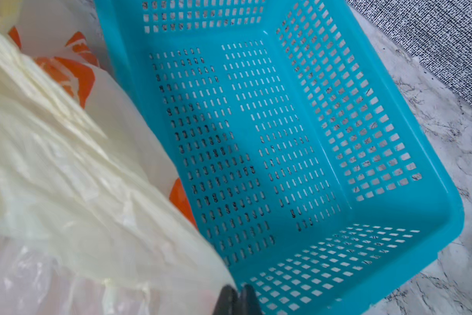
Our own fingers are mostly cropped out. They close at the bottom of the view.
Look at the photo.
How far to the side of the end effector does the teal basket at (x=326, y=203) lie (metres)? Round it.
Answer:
The lateral move that lines the hand up with the teal basket is 0.11 meters right.
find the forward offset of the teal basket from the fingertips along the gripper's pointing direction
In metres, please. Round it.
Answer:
The approach depth from the fingertips to the teal basket is about 0.21 meters.
